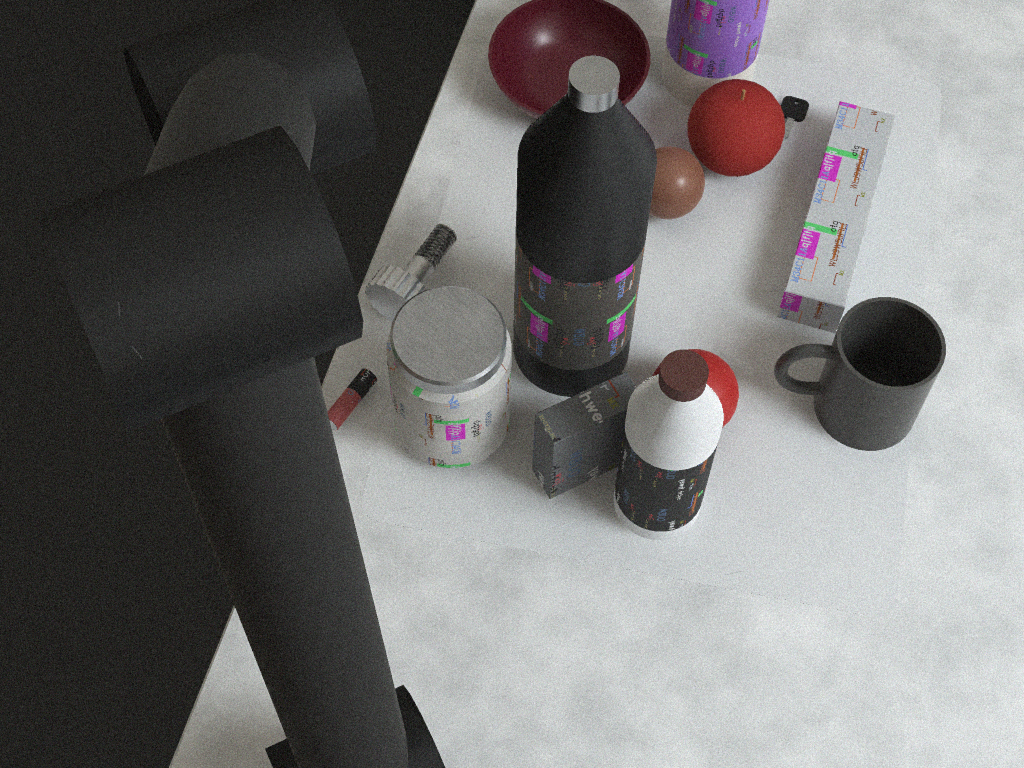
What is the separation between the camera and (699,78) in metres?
1.284

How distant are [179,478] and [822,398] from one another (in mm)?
919

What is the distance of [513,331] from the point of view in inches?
46.79

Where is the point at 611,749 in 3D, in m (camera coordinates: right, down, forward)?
(0.066, 0.242, 1.050)

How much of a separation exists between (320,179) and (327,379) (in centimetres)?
90.4

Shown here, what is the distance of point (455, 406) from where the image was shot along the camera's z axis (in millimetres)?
1063

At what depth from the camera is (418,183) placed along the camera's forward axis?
4.184 ft

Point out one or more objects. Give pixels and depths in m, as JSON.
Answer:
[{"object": "bolt", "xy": [413, 275], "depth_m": 1.192}, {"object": "ball", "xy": [676, 183], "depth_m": 1.215}]

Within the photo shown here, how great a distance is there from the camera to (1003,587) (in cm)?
111.0

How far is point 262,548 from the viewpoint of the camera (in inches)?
25.82

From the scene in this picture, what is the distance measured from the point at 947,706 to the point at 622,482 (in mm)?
264

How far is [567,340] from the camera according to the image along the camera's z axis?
1.110 metres

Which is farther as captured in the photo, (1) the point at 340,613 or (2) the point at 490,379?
(2) the point at 490,379

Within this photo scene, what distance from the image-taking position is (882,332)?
1154mm

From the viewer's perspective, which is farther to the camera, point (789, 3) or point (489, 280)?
point (789, 3)

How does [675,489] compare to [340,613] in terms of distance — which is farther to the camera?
[675,489]

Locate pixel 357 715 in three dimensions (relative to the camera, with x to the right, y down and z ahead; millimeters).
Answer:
(-78, 167, 801)

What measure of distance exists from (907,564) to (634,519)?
0.196 metres
